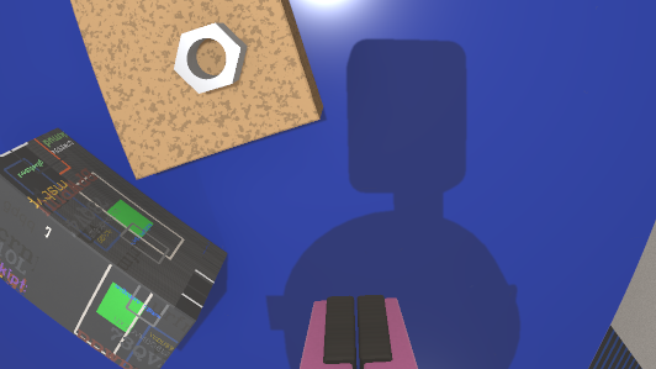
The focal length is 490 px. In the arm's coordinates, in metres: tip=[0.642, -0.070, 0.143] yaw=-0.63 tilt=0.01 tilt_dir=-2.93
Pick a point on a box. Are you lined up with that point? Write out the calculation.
Box: pixel (175, 1)
Spot straight below the gripper: (352, 167)
Error right in the image ≈ -0.073 m
Error up in the image ≈ 0.089 m
Image right, in the arm's axes = (cos(yaw), sin(yaw)) = (cos(-0.63), sin(-0.63)) = (0.808, -0.589)
Image up, in the arm's axes = (-sin(yaw), cos(yaw)) = (0.589, 0.808)
Move = error right × image right + error up × image up = -0.073 × (0.808, -0.589) + 0.089 × (0.589, 0.808) = (-0.007, 0.115) m
Target = tip + move = (0.642, -0.070) + (-0.007, 0.115) = (0.635, 0.045) m
Distance to move = √((-0.007)² + 0.115²) = 0.115 m
Lined up (within 0.02 m)? 0.115 ≥ 0.02, so no
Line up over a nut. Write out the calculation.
Nut: pixel (192, 67)
Spot straight below the gripper: (352, 167)
Error right in the image ≈ -0.064 m
Error up in the image ≈ 0.060 m
Image right, in the arm's axes = (cos(yaw), sin(yaw)) = (cos(-0.63), sin(-0.63)) = (0.808, -0.589)
Image up, in the arm's axes = (-sin(yaw), cos(yaw)) = (0.589, 0.808)
Move = error right × image right + error up × image up = -0.064 × (0.808, -0.589) + 0.060 × (0.589, 0.808) = (-0.016, 0.086) m
Target = tip + move = (0.642, -0.070) + (-0.016, 0.086) = (0.626, 0.016) m
Distance to move = √((-0.016)² + 0.086²) = 0.087 m
Lined up already (within 0.02 m)? 0.087 ≥ 0.02, so no
